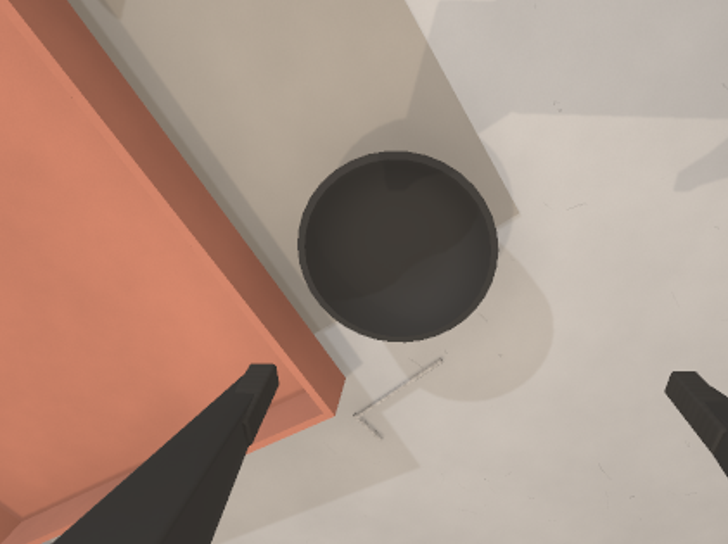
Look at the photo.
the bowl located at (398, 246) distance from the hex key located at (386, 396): 8.9 cm.
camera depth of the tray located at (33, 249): 22.9 cm.
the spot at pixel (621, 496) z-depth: 24.6 cm.
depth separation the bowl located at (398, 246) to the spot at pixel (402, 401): 3.8 cm.
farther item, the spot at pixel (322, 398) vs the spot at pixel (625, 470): The spot at pixel (625, 470).
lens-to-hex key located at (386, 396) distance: 23.6 cm.
